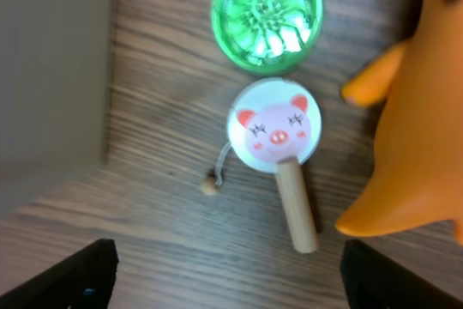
**Question:** The orange toy located at 433,129 is the goal: which vertical direction on screen gets the green round toy located at 267,31 there? Answer in JSON.
**Answer:** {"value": "down"}

**Question:** Which vertical direction in the frame gets the green round toy located at 267,31 over to the pig-face rattle located at 274,133? Answer in JSON.
**Answer:** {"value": "down"}

**Question:** The green round toy located at 267,31: which way does the orange toy located at 433,129 have to move to get there, right or left? Answer in JSON.
**Answer:** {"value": "left"}

**Question:** Are my jaws positioned on the right of the pig-face rattle located at 274,133? Answer in JSON.
**Answer:** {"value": false}

